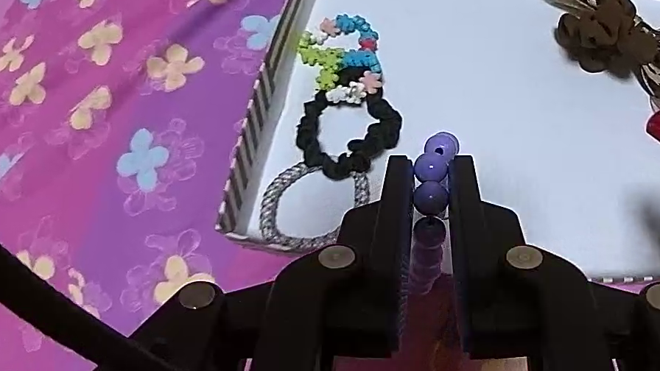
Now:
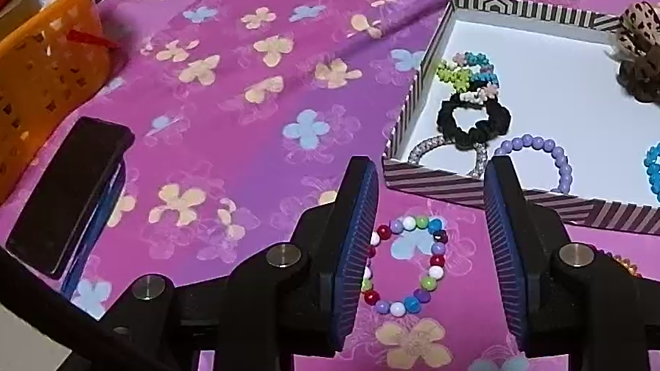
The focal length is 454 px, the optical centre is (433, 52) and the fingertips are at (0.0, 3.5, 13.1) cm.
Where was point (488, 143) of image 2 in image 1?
[371, 167]
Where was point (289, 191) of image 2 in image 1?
[134, 256]
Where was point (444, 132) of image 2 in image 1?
[307, 157]
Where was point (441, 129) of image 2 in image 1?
[302, 153]
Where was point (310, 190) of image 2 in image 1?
[155, 254]
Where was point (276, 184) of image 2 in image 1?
[119, 246]
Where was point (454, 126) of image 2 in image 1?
[318, 150]
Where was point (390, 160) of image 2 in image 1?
[231, 217]
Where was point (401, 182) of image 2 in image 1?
[252, 247]
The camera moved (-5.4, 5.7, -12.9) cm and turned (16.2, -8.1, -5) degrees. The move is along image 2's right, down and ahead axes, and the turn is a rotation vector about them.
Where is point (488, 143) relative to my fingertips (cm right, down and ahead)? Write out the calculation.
Match in image 1: (371, 167)
Lens distortion: small
Corrected for the turn = (371, 167) rotated by (-16.2, 8.1, 5) degrees = (415, 312)
Disparity in y = 312 - 143 = 169 px
Pixels from centre = 312 - 52 = 260 px
Depth = (focal length * move down - pixels from centre * move ahead) / disparity = (454 * 5.7 - 260 * (-12.9)) / 169 = (2587.8 - (-3354)) / 169 = 5941.8 / 169 = 35.2 cm
Right of the camera: about 4.4 cm
Down from the camera: about 7.2 cm
From the fingertips = (right, down, depth) - fingertips = (4.4, 7.2, 35.2) - (0.0, 3.5, 13.1) = (4.4, 3.7, 22.1) cm
Between the fingers? no
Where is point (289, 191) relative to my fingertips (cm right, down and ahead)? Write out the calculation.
Match in image 1: (134, 256)
Lens distortion: too large to triangulate
Depth: about 31.9 cm
Right of the camera: about -10.8 cm
Down from the camera: about 10.4 cm
From the fingertips = (right, down, depth) - fingertips = (-10.8, 10.4, 31.9) - (0.0, 3.5, 13.1) = (-10.8, 6.9, 18.8) cm
Between the fingers? no
